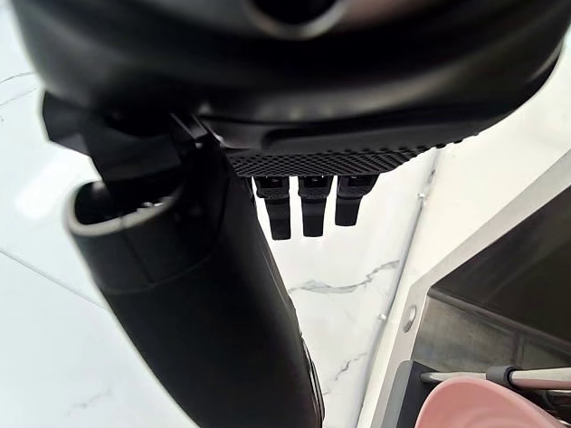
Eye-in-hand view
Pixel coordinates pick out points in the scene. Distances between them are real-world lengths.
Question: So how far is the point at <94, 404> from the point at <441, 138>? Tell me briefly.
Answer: Around 0.487 meters, point to point.

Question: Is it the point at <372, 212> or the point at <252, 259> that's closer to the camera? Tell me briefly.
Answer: The point at <252, 259> is nearer the lens.

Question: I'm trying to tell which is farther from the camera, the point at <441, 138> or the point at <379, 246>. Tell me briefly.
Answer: Probably the point at <379, 246>.

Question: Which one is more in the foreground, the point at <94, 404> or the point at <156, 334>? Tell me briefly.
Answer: the point at <156, 334>

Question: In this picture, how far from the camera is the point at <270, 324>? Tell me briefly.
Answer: 0.073 meters from the camera.

